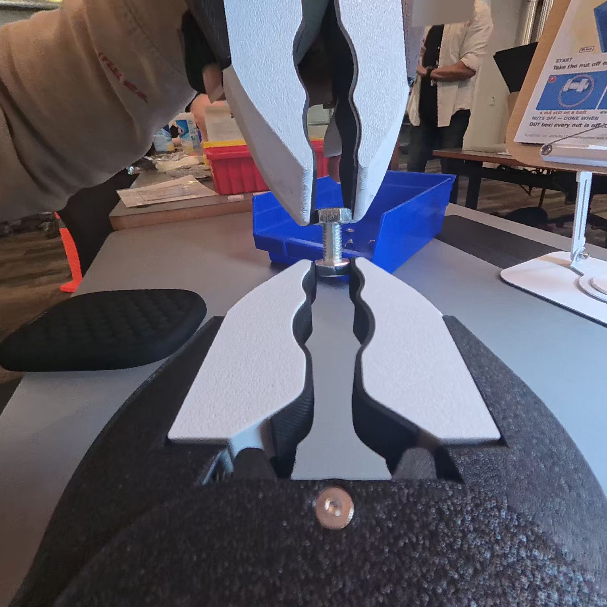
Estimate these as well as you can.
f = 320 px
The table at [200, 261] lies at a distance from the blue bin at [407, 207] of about 33.6 cm.
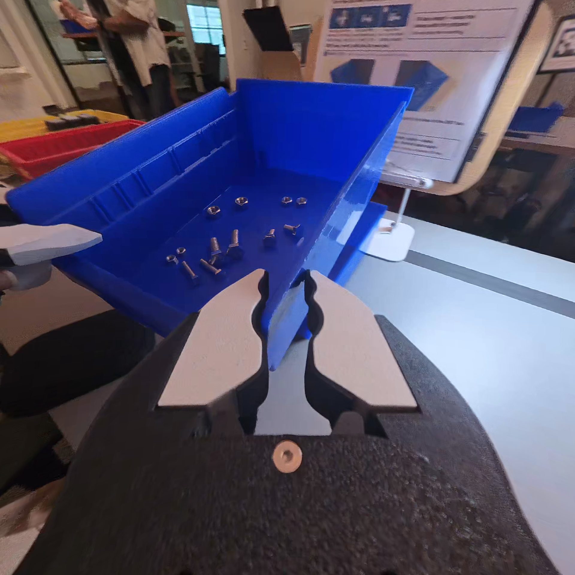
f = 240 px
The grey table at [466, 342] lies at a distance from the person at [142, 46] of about 321.1 cm.
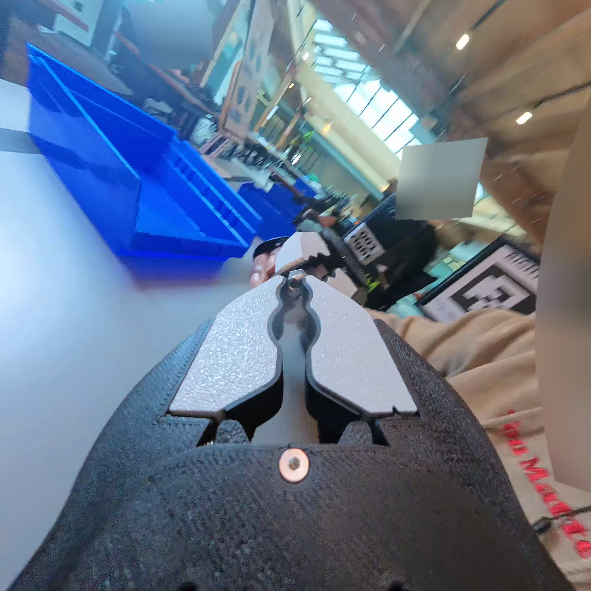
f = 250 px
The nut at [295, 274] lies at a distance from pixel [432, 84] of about 564.7 cm.
